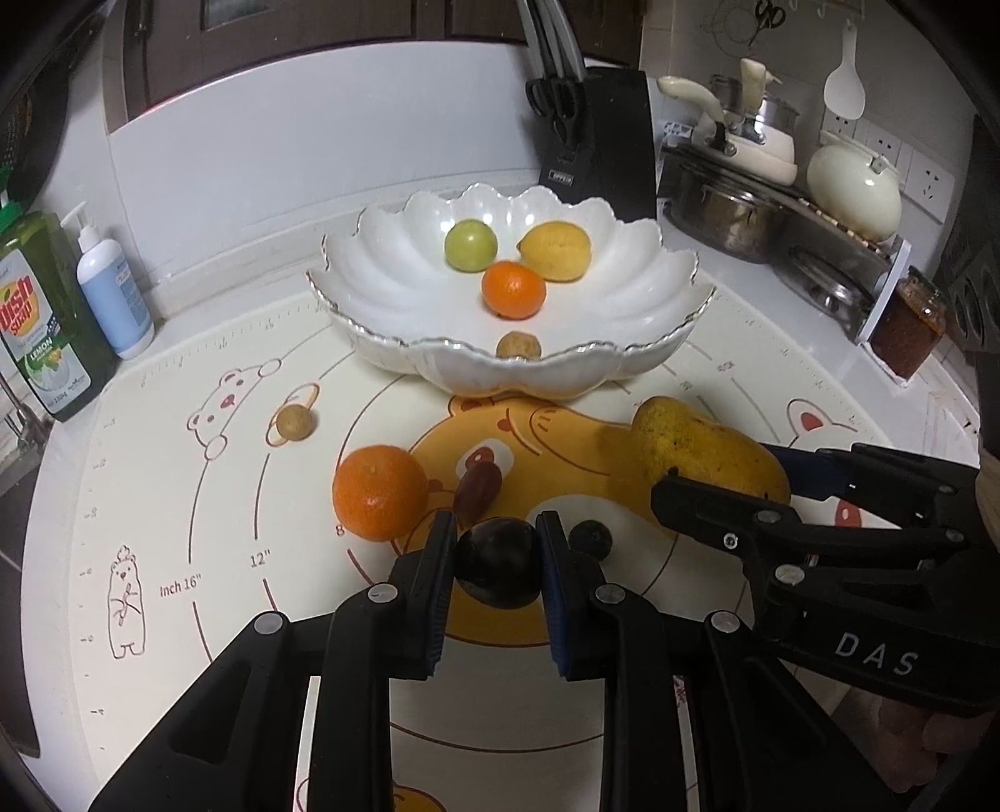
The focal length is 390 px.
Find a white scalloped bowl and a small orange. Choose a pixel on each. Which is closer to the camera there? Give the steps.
White scalloped bowl: pixel (387, 286), depth ~ 29.7 cm
Small orange: pixel (380, 483), depth ~ 16.1 cm
Comparison: 16.1 < 29.7
Answer: small orange
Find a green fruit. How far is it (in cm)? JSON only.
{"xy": [470, 243], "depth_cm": 30.7}
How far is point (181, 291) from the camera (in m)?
0.313
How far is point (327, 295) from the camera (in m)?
0.215
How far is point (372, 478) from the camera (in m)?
0.161
